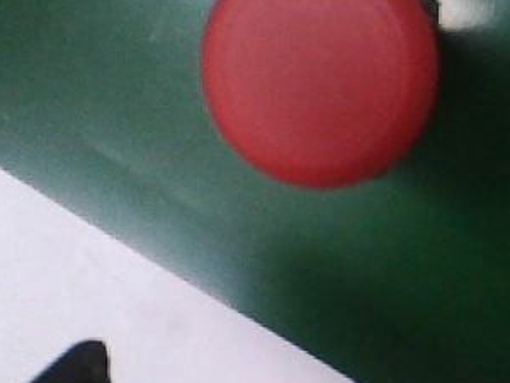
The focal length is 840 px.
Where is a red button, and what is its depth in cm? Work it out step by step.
Position in the image: (318, 63)
Endpoints: (201, 65), (436, 65)
Size in pixels = 436 - 201 = 235 px
Actual size ≈ 3.1 cm
Distance from the camera = focal length × actual size / size in pixels = 840 × 3.1 / 235 = 11.1 cm
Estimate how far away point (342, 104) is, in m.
0.109
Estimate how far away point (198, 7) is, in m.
0.207
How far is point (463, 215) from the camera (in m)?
0.204
